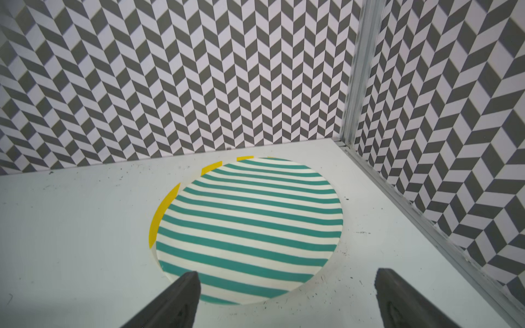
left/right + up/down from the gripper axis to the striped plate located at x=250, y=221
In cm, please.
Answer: left by 2.8 cm, down by 9.5 cm
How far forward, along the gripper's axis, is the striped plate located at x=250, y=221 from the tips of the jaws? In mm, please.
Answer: roughly 143 mm
